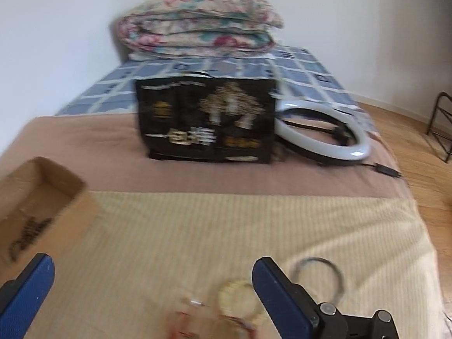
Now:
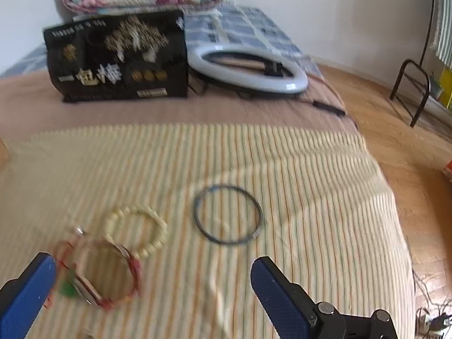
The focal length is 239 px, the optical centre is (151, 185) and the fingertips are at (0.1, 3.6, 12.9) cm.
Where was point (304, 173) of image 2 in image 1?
[371, 242]
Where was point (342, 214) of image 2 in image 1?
[398, 276]
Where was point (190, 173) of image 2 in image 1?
[287, 247]
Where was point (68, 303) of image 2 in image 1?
out of view
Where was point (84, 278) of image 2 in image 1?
out of view
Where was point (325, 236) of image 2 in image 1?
[384, 296]
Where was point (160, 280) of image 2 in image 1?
out of view
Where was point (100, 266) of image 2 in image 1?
[218, 335]
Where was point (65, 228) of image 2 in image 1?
[178, 299]
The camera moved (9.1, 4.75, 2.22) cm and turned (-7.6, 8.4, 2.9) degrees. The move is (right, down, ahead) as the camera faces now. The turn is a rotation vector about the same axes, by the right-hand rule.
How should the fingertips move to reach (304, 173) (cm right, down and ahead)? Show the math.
Match in image 1: (371, 242)
Lens distortion: too large to triangulate
Depth by eye ≈ 25.0 cm
Right of the camera ≈ 18.8 cm
Down from the camera ≈ -1.4 cm
Offset = (right, down, depth) - fingertips = (18.8, -1.4, 25.0) - (0.1, 3.6, 12.9) = (18.7, -5.0, 12.1) cm
Is that point where the fingertips would close? no
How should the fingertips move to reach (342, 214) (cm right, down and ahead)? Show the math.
Match in image 1: (398, 276)
Lens distortion: too large to triangulate
Depth by eye ≈ 20.8 cm
Right of the camera ≈ 22.0 cm
Down from the camera ≈ 3.3 cm
Offset = (right, down, depth) - fingertips = (22.0, 3.3, 20.8) - (0.1, 3.6, 12.9) = (21.9, -0.3, 7.9) cm
Is that point where the fingertips would close? no
